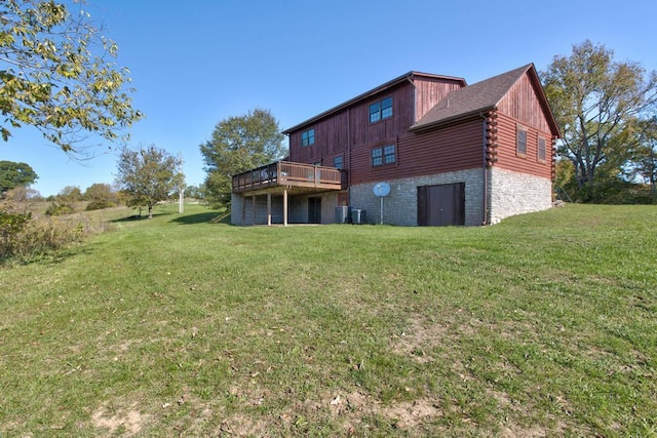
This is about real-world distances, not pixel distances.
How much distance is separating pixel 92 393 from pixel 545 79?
35.6m

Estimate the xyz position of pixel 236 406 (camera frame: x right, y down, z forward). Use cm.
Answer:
(-69, 141, 239)

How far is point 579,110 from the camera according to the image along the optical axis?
27.8 meters

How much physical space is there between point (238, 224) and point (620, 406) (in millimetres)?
22674

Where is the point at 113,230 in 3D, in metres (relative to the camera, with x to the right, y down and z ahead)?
(-11.13, 0.58, 16.50)

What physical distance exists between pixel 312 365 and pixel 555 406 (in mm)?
1851

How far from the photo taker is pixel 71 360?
125 inches

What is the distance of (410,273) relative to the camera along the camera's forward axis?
17.5ft

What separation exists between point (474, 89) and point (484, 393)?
16242mm

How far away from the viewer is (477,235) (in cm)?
873

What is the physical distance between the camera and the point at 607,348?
2.89 m

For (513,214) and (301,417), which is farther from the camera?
(513,214)

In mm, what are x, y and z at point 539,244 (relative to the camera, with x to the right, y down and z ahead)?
(4431, 539, 6695)

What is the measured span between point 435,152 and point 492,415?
44.2 ft

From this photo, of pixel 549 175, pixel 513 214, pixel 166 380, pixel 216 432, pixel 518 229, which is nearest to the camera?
pixel 216 432

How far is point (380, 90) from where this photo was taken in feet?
54.3

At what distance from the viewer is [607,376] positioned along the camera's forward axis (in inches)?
98.4

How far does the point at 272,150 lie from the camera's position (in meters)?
34.3

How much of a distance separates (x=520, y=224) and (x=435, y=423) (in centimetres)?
1152

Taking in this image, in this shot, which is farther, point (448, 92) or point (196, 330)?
point (448, 92)

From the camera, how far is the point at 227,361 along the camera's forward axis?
118 inches

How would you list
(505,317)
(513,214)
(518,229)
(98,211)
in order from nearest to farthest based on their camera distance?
1. (505,317)
2. (518,229)
3. (513,214)
4. (98,211)

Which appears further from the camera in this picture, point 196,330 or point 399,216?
point 399,216
